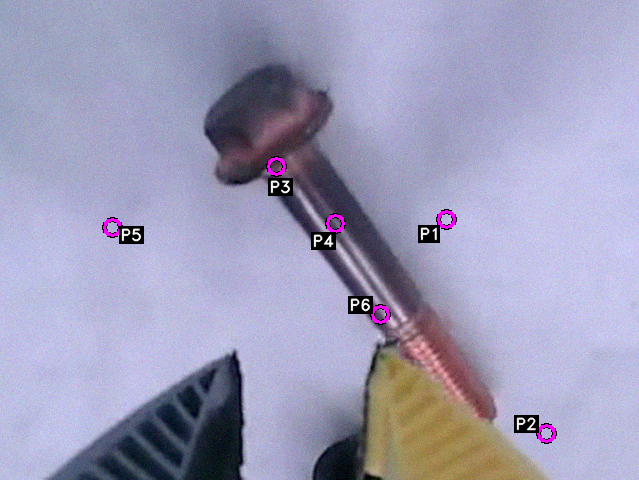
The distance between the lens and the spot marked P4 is 13.4 centimetres.
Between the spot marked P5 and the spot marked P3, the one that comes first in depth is the spot marked P3.
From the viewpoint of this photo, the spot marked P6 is 14.2 centimetres away.
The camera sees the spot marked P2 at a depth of 15.8 centimetres.
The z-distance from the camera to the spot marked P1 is 13.9 centimetres.
